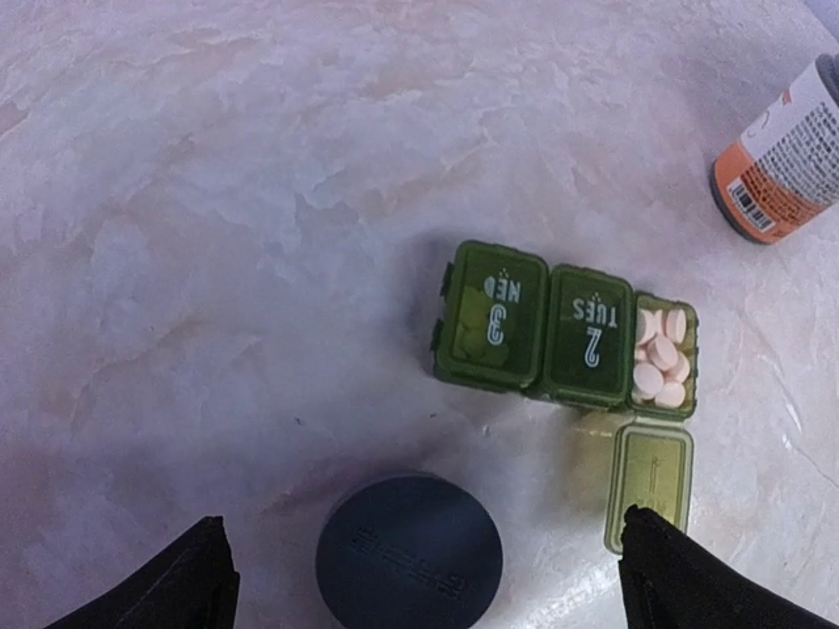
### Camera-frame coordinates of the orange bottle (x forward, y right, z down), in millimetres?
(140, 148, -64)

